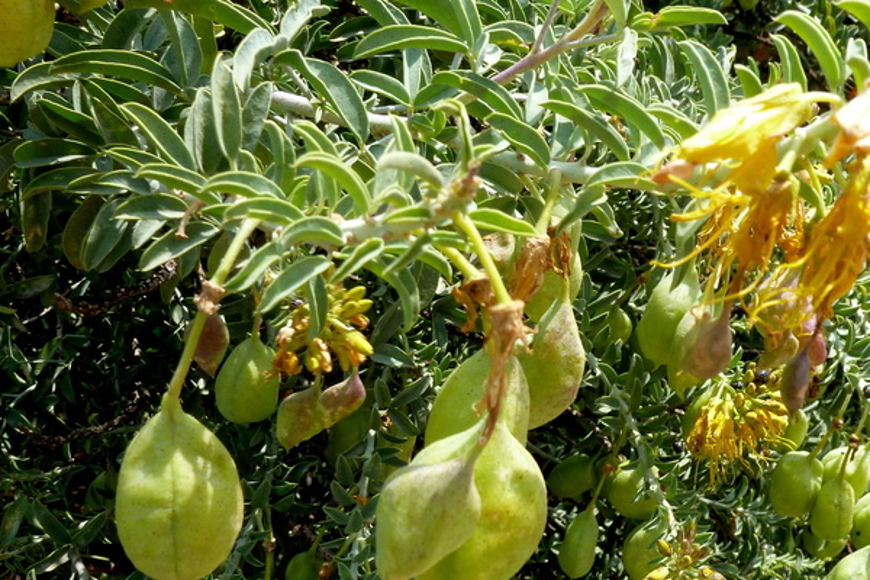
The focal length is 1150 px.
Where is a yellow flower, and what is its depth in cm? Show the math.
Position in the image: (741, 141)
Opposite edges: (660, 181), (811, 97)
Size in the image = √((811 − 660)² + (181 − 97)²) = 173 px
Physical size ≈ 2.6 cm
Depth = focal length × physical size / size in the image = 1150 × 2.6 / 173 = 17.3 cm
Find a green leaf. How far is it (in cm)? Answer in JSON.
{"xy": [195, 7], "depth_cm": 22.5}
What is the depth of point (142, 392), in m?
0.35
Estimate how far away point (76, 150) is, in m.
0.24
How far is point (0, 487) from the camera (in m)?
0.33
